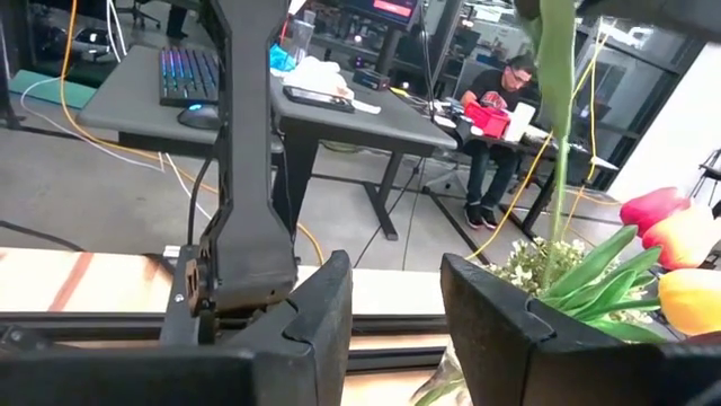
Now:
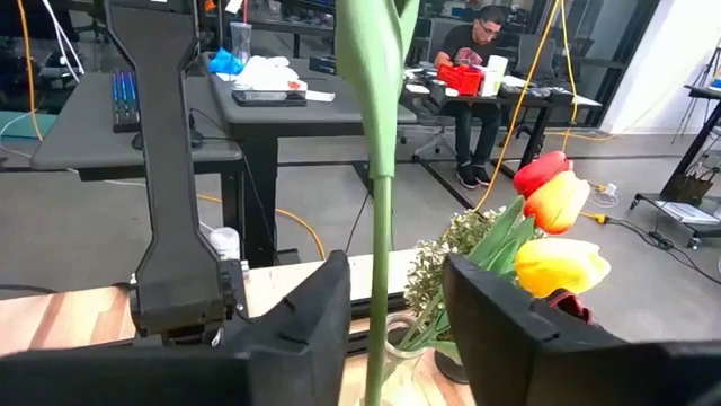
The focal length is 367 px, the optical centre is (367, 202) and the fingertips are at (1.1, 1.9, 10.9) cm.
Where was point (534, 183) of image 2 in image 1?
[651, 214]
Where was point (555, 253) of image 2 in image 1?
[713, 284]
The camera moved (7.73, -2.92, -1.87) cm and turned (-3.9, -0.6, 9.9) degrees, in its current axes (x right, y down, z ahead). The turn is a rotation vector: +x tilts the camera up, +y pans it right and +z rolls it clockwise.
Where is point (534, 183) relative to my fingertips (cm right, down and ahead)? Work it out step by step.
Same point in image 1: (651, 214)
Lens distortion: small
With the camera's turn undone = (651, 214) rotated by (3.9, 0.6, -9.9) degrees = (654, 139)
Parallax in x = 654 - 534 = 120 px
Pixels from centre = 654 - 367 = 287 px
Depth = (focal length × move right - pixels from centre × move ahead) / parallax = (367 × 7.73 - 287 × (-1.87)) / 120 = (2836.91 - (-536.69)) / 120 = 3373.6 / 120 = 28.1 cm
Right of the camera = (x - centre x) × depth / focal length = (534 - 367) × 28.1 / 367 = 12.8 cm
Down from the camera = (y - centre y) × depth / focal length = (183 - 202) × 28.1 / 367 = -1.5 cm
From the fingertips = (right, down, depth) - fingertips = (12.8, -1.5, 28.1) - (1.1, 1.9, 10.9) = (11.7, -3.4, 17.2) cm
Between the fingers? no
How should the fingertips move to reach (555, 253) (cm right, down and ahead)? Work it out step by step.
Same point in image 1: (713, 284)
Lens distortion: small
With the camera's turn undone = (713, 284) rotated by (3.9, 0.6, -9.9) degrees = (725, 198)
Parallax in x = 725 - 555 = 170 px
Pixels from centre = 725 - 367 = 358 px
Depth = (focal length × move right - pixels from centre × move ahead) / parallax = (367 × 7.73 - 358 × (-1.87)) / 170 = (2836.91 - (-669.46)) / 170 = 3506.37 / 170 = 20.6 cm
Right of the camera ≈ 10.7 cm
Down from the camera ≈ 2.9 cm
From the fingertips = (right, down, depth) - fingertips = (10.7, 2.9, 20.6) - (1.1, 1.9, 10.9) = (9.6, 1.0, 9.7) cm
Between the fingers? no
